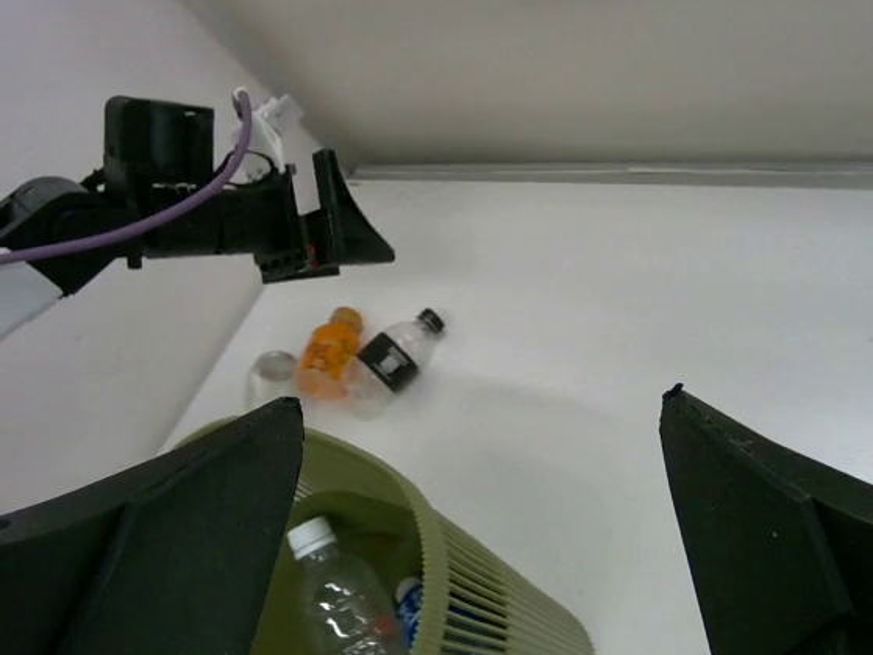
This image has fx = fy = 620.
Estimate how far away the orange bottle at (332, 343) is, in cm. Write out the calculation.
Physical size ≈ 12.2 cm
Opposite edges: (317, 396), (343, 307)
Size in the image = sqrt((343 - 317)^2 + (396 - 307)^2) = 93 px
Depth = focal length * physical size / size in the image = 620 * 12.2 / 93 = 81.3 cm
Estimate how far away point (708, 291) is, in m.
0.62
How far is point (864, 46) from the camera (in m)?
0.54
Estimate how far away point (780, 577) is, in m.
0.08
